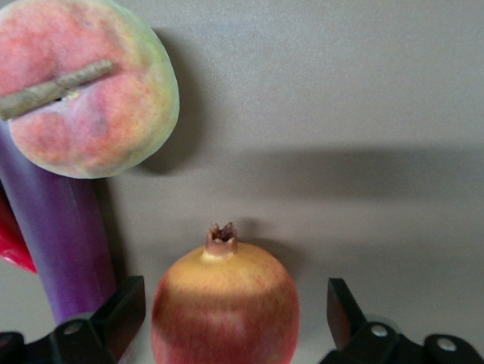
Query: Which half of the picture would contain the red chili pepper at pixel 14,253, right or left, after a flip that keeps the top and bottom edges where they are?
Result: right
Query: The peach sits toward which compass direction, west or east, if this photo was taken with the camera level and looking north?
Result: west
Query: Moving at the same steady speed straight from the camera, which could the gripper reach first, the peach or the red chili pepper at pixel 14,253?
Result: the peach
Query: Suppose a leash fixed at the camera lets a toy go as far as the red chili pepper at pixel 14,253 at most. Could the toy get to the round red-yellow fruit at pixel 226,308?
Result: yes
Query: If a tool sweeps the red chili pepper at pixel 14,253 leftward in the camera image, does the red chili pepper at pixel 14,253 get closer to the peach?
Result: no
